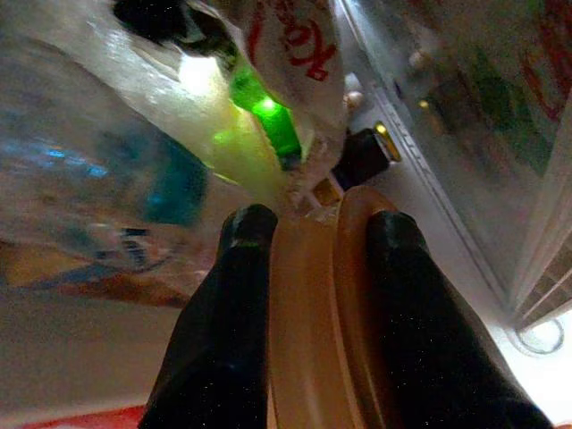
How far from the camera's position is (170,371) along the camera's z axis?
6.1cm

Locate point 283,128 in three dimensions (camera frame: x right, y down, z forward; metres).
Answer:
(-0.006, -0.089, 0.380)

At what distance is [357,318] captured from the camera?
0.07 metres

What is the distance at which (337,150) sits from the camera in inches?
17.05

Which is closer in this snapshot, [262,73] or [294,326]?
[294,326]

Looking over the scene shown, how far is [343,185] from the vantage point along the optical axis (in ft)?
1.71

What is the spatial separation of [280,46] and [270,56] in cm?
2.4

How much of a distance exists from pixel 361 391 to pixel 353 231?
0.04 m

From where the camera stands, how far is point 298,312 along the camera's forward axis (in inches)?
3.07

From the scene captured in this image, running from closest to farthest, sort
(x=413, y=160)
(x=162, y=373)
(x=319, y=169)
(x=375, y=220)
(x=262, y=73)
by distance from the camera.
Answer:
(x=162, y=373), (x=375, y=220), (x=262, y=73), (x=319, y=169), (x=413, y=160)

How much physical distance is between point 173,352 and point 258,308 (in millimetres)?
16

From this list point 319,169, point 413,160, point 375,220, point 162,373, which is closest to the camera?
point 162,373

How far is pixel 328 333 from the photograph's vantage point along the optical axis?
2.92 inches

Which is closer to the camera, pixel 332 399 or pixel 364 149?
pixel 332 399

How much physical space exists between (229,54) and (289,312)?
34.1 cm

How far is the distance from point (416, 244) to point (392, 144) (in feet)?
1.56

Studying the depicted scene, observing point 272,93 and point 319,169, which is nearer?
point 272,93

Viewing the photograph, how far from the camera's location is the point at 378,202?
0.352ft

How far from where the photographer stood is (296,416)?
0.07 m

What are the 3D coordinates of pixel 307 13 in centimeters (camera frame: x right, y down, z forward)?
(1.4, -16.3, 29.5)

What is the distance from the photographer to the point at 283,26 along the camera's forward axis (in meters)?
0.28

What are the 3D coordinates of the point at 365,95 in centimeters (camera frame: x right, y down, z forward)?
(12.9, -20.0, 61.4)

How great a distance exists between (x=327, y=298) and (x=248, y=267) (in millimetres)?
19
